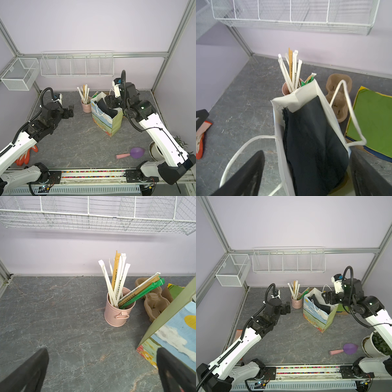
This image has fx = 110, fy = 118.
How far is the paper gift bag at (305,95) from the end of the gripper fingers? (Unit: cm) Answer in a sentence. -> From the fingertips, the distance to the paper gift bag at (305,95) comes to 17.7 centimetres.
